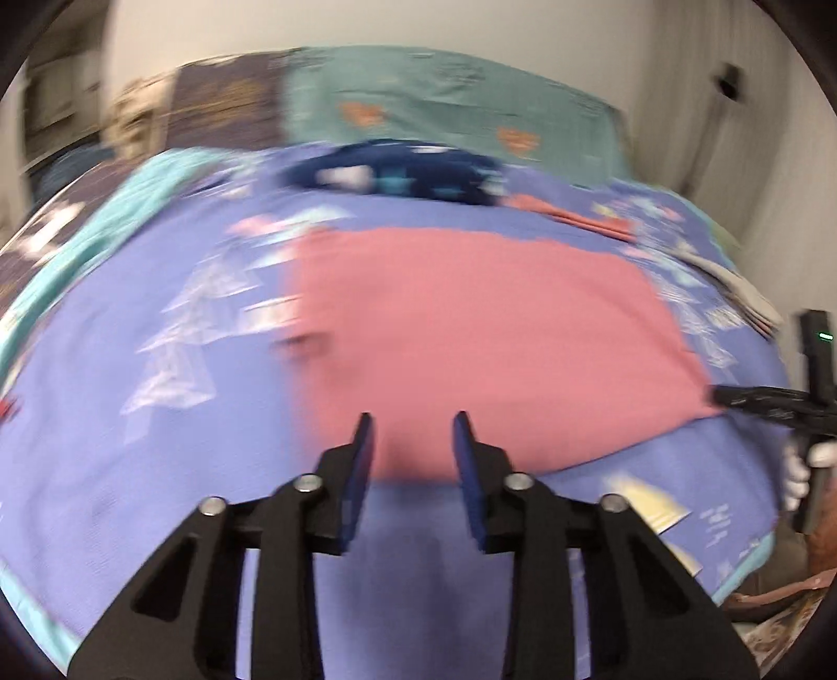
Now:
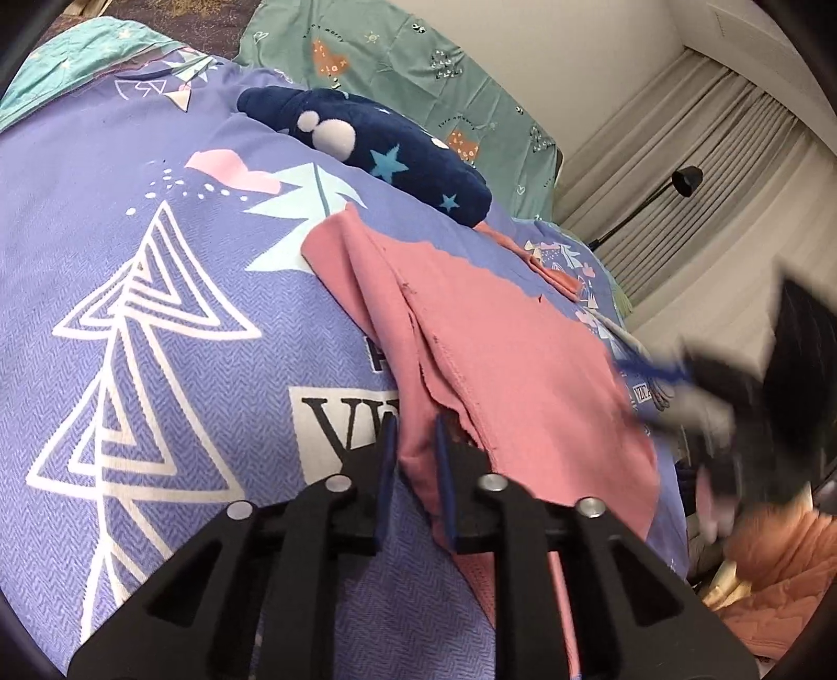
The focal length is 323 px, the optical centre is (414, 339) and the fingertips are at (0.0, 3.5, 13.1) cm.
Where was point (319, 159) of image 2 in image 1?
[334, 198]
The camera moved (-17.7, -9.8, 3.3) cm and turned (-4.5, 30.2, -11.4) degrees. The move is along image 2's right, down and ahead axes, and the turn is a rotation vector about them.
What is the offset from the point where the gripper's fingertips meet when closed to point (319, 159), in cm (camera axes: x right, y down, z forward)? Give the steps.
Same point in image 1: (334, 198)
Lens distortion: large, but it has little effect on this depth
Without the rotation = (334, 198) rotated by (4.5, -30.2, 11.4) degrees = (143, 75)
Parallax in x = 143 - 319 = -176 px
Pixels from centre = 143 - 414 = -271 px
Depth = (focal length * move right - pixels from centre * move ahead) / parallax = (323 * (-17.7) - (-271) * 3.3) / (-176) = (-5717.1 - (-894.3)) / (-176) = -4822.8 / (-176) = 27.4 cm
Right of the camera: about -9.4 cm
Down from the camera: about -17.9 cm
Offset = (right, down, depth) - fingertips = (-9.4, -17.9, 27.4) - (0.0, 3.5, 13.1) = (-9.4, -21.4, 14.3) cm
Would closing now pinch that exact spot? no
